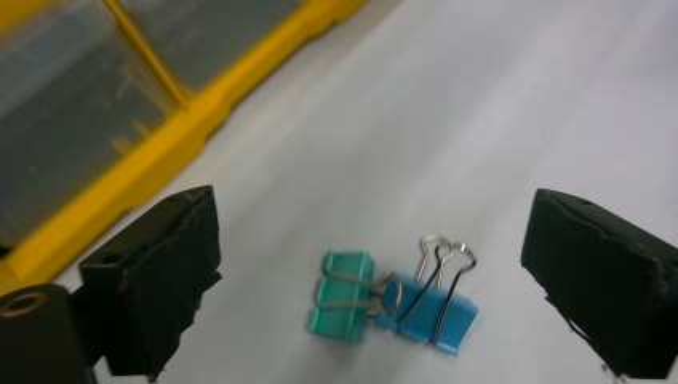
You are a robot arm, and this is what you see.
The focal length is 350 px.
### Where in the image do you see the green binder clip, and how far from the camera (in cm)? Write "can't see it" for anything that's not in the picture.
column 347, row 295, 16.7 cm

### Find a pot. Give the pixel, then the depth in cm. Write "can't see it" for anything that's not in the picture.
can't see it

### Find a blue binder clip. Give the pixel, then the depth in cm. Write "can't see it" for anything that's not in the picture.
column 427, row 309, 16.3 cm

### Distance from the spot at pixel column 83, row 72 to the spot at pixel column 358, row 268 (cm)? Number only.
15.3

